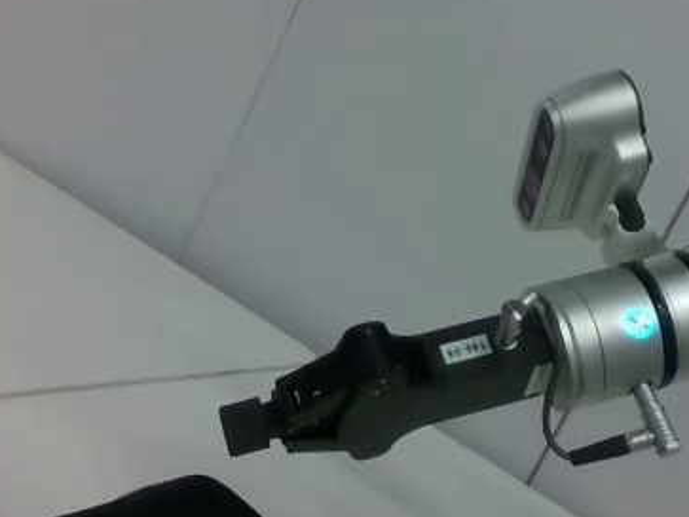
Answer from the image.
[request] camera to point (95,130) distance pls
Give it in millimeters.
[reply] approximately 1026 millimeters
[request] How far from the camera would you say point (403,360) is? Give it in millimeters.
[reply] approximately 508 millimeters
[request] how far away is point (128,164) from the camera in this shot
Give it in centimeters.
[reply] approximately 101.7 centimeters
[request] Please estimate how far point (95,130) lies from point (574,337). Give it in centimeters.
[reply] approximately 63.9 centimeters
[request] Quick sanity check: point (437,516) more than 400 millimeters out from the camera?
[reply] yes
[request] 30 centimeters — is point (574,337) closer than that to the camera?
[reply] no
